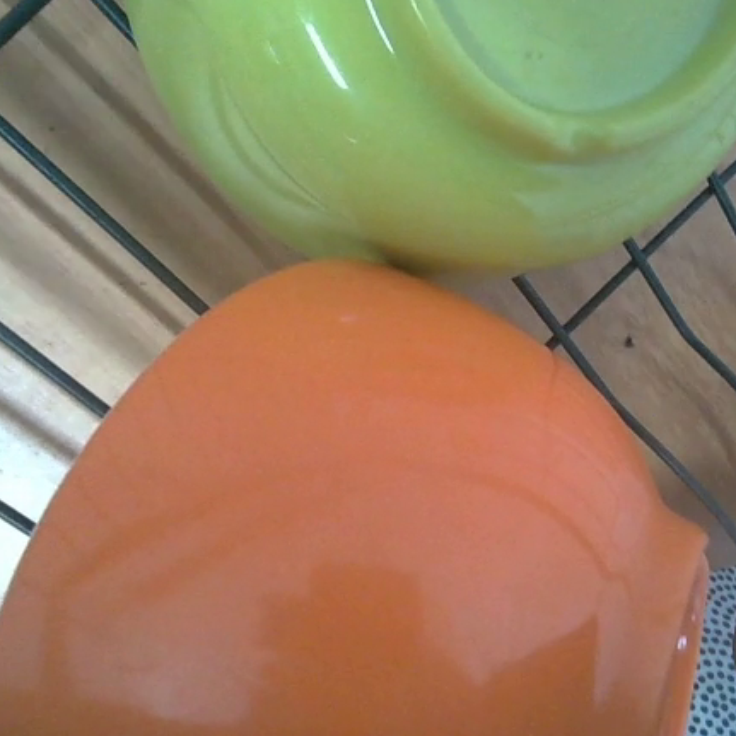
Q: pointing line of jaws within 40 millimeters of the yellow-green bowl at x=461, y=113
A: no
Q: How big a vertical shift, in the gripper frame, aims the gripper at the orange bowl at x=342, y=557?
A: Should be 25 millimeters up.
Q: how far do I still have to push forward to be even with the yellow-green bowl at x=461, y=113
A: 24 millimeters more.
Q: L/R offset to the orange bowl at x=342, y=557 from the tips?
A: Should be 9 millimeters left.
